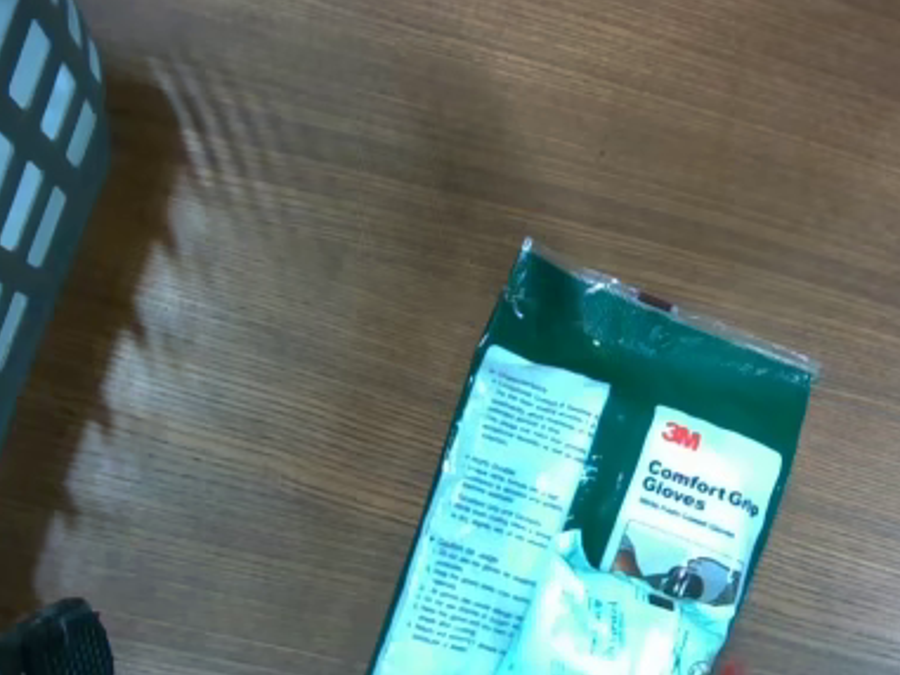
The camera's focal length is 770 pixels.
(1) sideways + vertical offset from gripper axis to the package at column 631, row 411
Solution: 0.048 m right, then 0.076 m down
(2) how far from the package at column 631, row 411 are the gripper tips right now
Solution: 0.214 m
